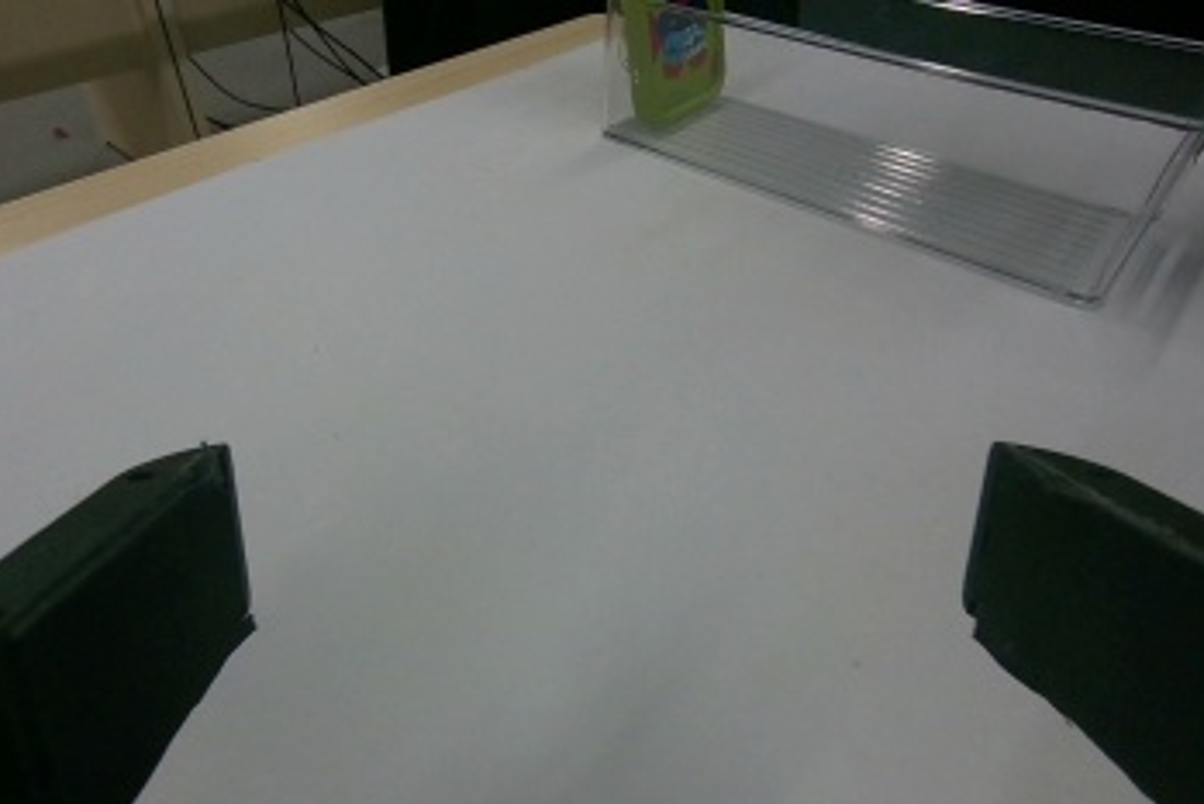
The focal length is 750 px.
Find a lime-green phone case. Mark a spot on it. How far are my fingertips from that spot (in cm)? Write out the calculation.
Where the fingertips would meet: at (609, 464), depth: about 11.4 cm
Lime-green phone case: at (670, 74), depth: about 38.4 cm
Ahead = object depth - fingertip depth = 38.4 - 11.4 = 27.0 cm
Right of the fingertips: about 5.5 cm
Down from the fingertips: about -18.3 cm
Total distance = sqrt(ahead^2 + right^2 + down^2) = sqrt(27.0^2 + 5.5^2 + (-18.3)^2) = 33.1 cm
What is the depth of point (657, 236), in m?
0.34
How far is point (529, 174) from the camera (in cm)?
38.3
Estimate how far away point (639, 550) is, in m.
0.21
